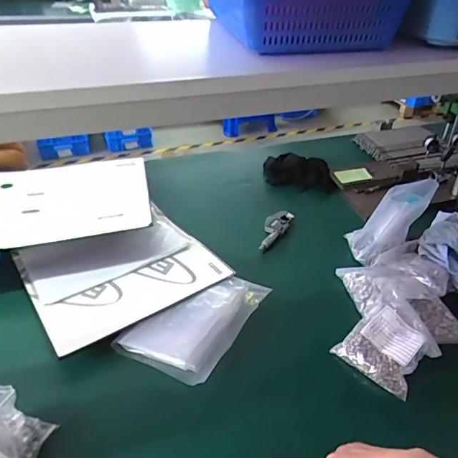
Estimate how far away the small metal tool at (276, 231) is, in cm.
104.1
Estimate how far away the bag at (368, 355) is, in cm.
73.4
